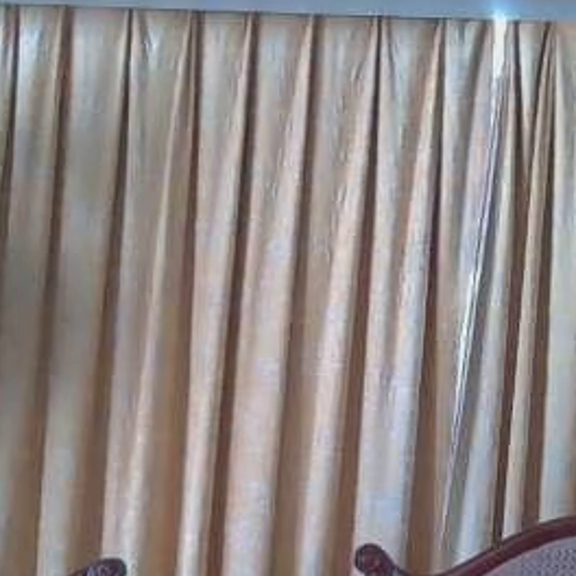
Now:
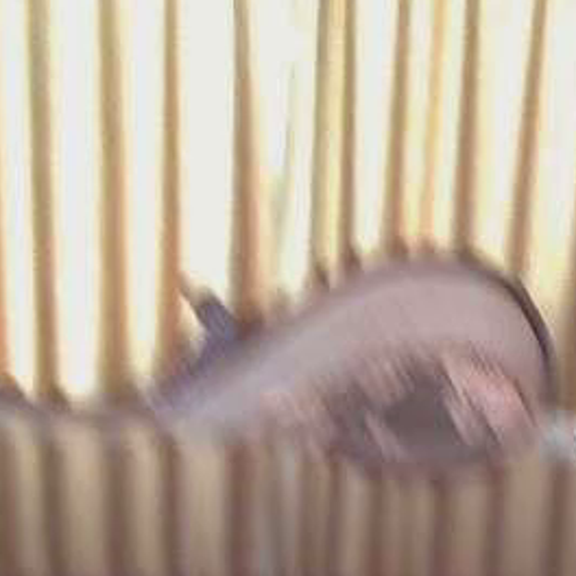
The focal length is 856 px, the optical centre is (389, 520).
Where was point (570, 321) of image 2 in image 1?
out of view
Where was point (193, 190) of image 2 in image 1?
[370, 435]
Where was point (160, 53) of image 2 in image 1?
[349, 305]
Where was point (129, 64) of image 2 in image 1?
[318, 316]
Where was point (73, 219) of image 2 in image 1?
[249, 461]
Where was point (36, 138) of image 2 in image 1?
[222, 384]
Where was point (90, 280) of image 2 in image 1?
[259, 521]
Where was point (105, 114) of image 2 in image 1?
[291, 362]
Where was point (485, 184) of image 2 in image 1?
out of view
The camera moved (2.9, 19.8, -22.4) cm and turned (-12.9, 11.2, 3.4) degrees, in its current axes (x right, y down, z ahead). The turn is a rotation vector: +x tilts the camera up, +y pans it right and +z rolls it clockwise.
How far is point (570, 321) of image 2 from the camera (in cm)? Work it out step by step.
Same point in image 1: out of view, so can't triangulate
Estimated depth: about 255.0 cm
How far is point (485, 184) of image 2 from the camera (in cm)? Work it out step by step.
Same point in image 1: out of view, so can't triangulate
Estimated depth: about 243.6 cm
